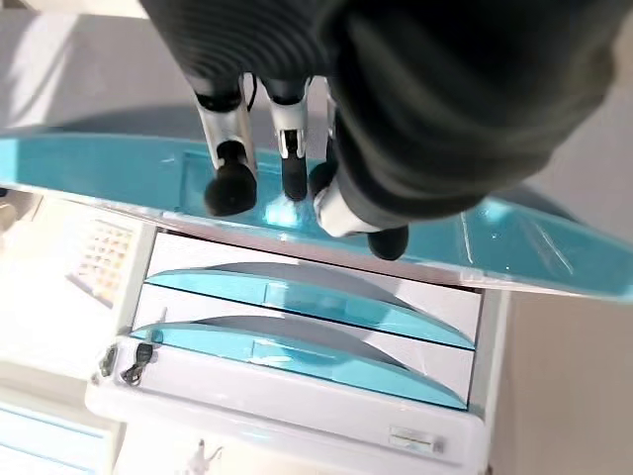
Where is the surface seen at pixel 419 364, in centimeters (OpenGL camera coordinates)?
(12.2, -11.7, -34.7)

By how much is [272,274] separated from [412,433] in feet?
0.789

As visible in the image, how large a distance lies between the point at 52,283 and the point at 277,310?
0.392 metres

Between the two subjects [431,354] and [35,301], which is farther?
[35,301]

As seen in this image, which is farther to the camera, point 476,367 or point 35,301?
point 35,301

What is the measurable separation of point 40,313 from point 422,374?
1.867 ft

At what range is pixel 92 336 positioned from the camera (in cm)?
46.8

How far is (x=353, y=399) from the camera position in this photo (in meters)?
0.350

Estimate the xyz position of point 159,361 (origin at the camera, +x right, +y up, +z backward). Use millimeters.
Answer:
(-187, -123, -376)

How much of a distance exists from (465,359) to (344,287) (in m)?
0.157

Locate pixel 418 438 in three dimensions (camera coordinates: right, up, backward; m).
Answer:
(0.118, -0.196, -0.339)

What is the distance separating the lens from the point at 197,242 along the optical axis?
0.396 metres

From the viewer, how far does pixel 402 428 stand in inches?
13.45

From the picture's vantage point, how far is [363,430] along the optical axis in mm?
344

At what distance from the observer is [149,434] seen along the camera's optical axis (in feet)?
1.217

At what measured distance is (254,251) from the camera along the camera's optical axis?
1.257 ft

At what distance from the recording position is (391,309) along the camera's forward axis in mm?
354

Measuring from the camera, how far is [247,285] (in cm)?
37.7

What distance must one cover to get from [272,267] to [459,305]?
225mm

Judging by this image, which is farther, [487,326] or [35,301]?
[35,301]

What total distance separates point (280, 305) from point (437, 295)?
186 millimetres
